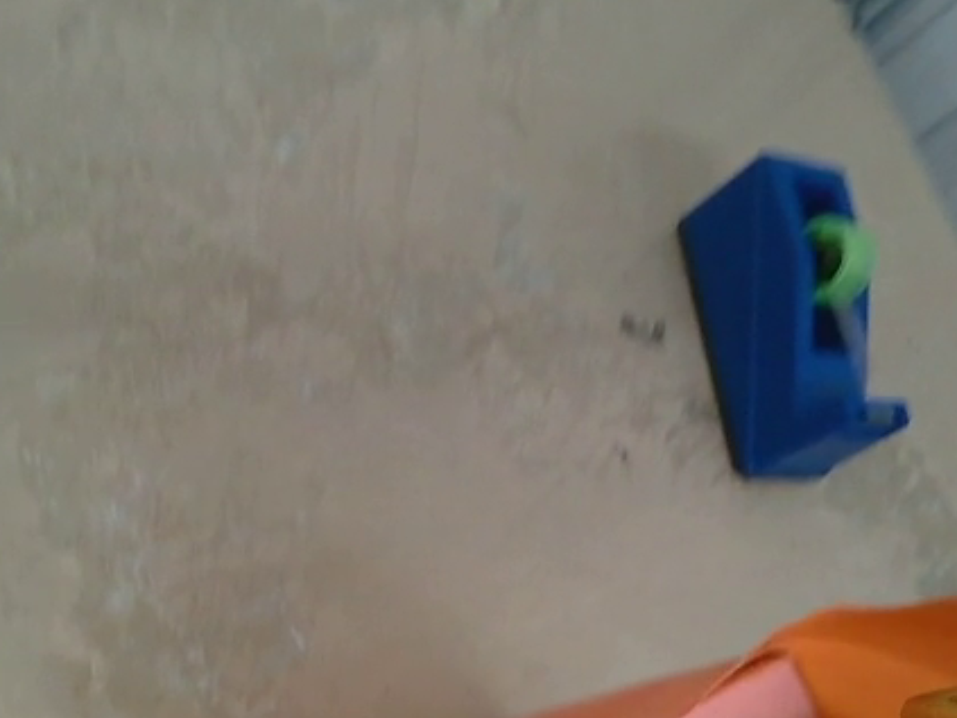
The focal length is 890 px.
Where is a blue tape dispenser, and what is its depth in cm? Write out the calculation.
Location: (774, 329)
Opposite edges: (755, 158), (828, 469)
Size in pixels = √((828 − 755)² + (469 − 158)²) = 319 px
Real size ≈ 15.9 cm
Distance = focal length × real size ÷ size in pixels = 890 × 15.9 ÷ 319 = 44.4 cm
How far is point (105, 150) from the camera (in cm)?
35.3
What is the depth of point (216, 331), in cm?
34.9
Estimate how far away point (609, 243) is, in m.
0.461
